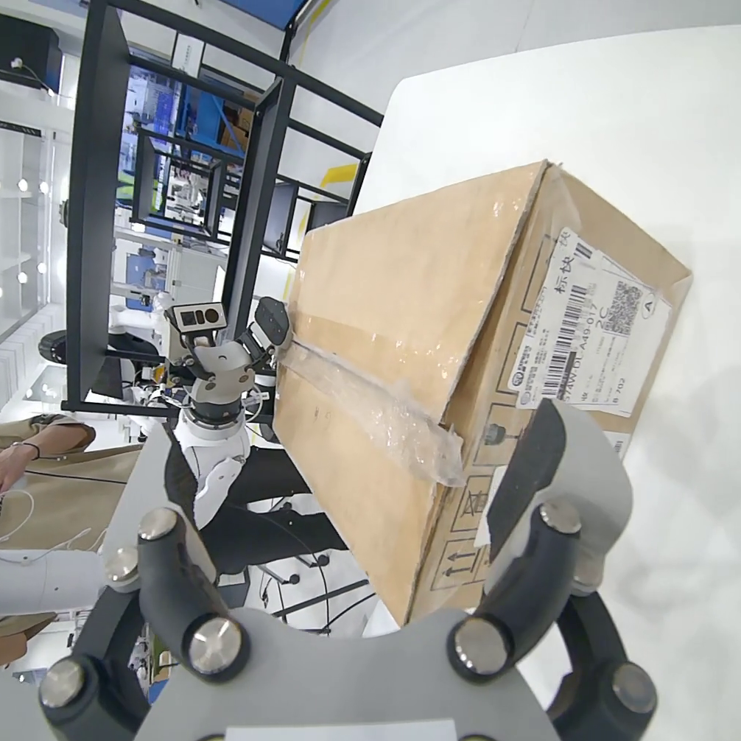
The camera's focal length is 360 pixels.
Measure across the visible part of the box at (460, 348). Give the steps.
Physical size ≈ 27.2 cm
Edges: (316, 497), (603, 201)
Apparent size = √((603 − 316)² + (497 − 201)²) = 412 px
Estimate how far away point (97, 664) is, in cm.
6.3
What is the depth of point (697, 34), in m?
0.207
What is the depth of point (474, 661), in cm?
5.5
